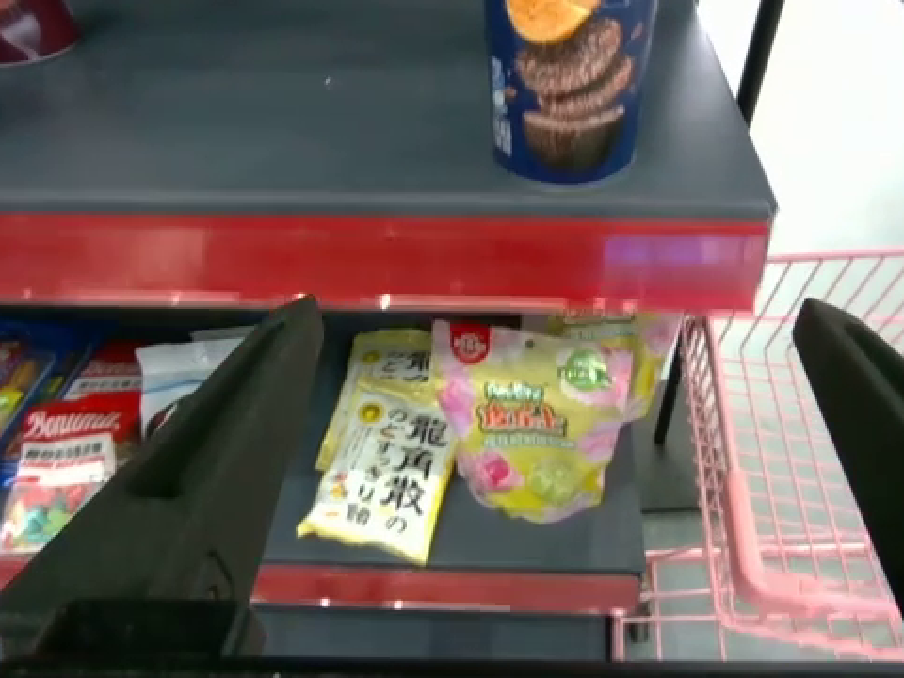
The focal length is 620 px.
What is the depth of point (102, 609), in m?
0.062
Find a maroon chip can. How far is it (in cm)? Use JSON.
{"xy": [14, 31], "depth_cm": 36.2}
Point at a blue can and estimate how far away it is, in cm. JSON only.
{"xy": [567, 44], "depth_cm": 22.1}
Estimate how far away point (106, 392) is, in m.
0.672
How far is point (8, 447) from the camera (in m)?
0.653
